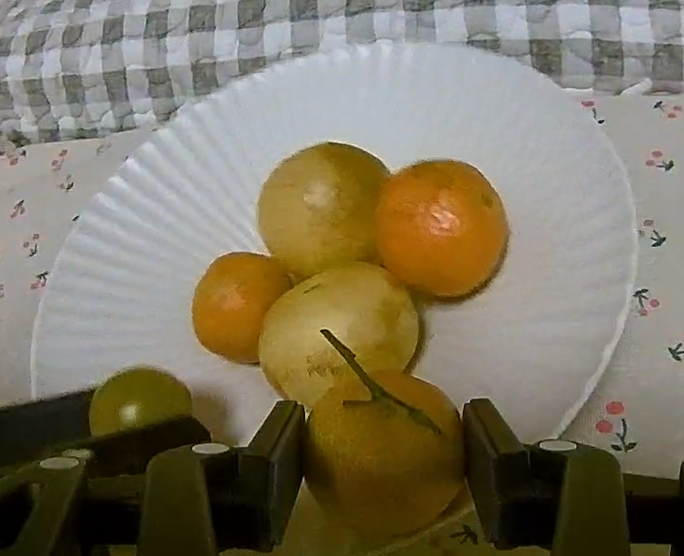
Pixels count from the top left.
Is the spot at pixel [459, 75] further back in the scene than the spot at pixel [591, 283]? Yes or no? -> yes
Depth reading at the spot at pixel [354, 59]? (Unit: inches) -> 11.7 inches
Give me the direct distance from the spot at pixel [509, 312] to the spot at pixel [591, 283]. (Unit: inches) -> 1.2 inches
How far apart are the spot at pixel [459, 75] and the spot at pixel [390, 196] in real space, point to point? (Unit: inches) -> 3.3 inches
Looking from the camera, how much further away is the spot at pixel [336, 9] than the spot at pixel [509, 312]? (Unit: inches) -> 5.0 inches
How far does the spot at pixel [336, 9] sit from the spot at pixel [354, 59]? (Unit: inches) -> 2.6 inches
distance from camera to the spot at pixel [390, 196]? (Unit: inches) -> 9.0 inches
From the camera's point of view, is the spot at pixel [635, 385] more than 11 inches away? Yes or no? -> no
